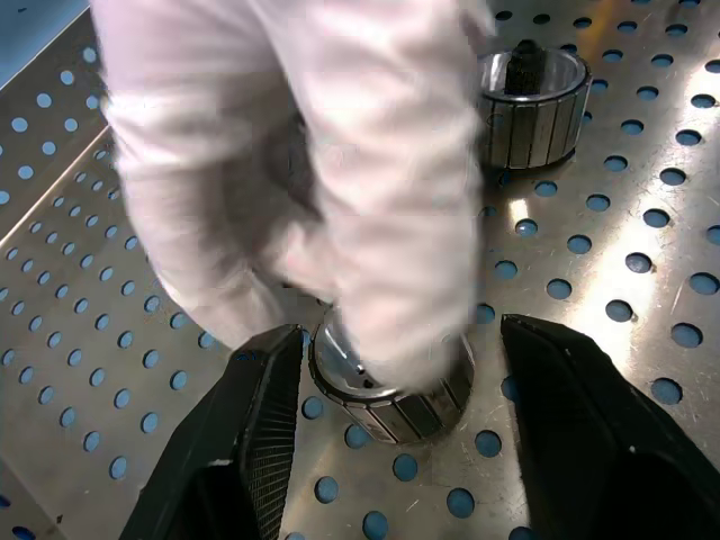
Roughly how far is point x=537, y=124 from point x=416, y=483 in the actual scene, in meters?
=> 0.107 metres
Estimate depth: point x=590, y=417. I need it in meters.
=> 0.067 metres
Tell me the distance from the camera to the metal roller at x=388, y=393. I need it in meters.
=> 0.091 metres
